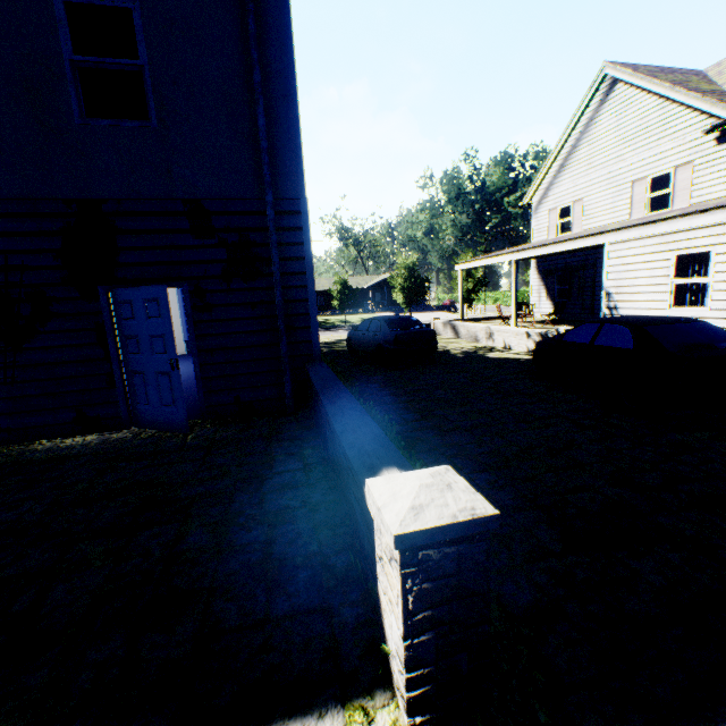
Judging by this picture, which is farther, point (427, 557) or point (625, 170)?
point (625, 170)

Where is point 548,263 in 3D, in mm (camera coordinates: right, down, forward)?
(10682, -5717, 20906)

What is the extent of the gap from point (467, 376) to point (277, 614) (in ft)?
29.1

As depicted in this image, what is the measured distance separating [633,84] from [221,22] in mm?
17989

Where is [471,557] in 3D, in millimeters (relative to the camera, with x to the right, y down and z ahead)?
(449, 807, 1505)

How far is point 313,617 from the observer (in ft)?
7.11

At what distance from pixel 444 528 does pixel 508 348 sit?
14.2m

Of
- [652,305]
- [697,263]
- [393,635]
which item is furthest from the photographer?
[652,305]

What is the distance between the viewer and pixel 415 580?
146 centimetres

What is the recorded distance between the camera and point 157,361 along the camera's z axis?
541 cm

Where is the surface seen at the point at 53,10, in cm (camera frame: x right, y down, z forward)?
(-410, -468, 482)

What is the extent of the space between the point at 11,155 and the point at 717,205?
13.7 meters

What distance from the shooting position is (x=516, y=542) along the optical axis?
135 inches

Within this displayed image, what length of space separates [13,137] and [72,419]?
4.00m

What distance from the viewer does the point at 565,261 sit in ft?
64.5

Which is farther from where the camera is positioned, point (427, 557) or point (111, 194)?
point (111, 194)

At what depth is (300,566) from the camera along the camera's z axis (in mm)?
2590

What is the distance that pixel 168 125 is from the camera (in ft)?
17.4

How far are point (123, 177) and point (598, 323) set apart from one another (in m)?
9.03

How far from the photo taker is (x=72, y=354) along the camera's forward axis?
5496 mm

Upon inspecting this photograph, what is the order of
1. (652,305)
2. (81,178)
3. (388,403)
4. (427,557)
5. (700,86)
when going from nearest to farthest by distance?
(427,557) → (81,178) → (388,403) → (652,305) → (700,86)

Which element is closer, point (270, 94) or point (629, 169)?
point (270, 94)

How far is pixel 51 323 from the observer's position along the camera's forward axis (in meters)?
5.37
